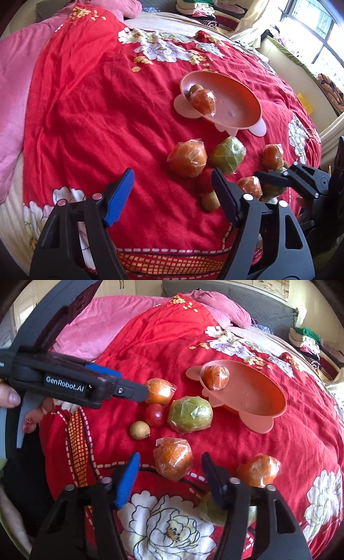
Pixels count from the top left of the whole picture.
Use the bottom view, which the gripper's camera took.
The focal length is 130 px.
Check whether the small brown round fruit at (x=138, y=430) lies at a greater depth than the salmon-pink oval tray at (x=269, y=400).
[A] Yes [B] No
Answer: B
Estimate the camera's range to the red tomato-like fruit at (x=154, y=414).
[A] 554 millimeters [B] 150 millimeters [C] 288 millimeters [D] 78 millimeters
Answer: B
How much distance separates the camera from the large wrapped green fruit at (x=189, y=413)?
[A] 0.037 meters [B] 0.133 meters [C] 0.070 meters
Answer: B
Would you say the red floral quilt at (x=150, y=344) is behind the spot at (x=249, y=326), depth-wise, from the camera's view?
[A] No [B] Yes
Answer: A
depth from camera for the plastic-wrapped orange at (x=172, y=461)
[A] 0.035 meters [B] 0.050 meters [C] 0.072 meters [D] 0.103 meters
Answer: D
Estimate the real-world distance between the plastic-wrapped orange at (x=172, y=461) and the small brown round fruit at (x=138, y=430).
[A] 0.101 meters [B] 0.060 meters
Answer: B
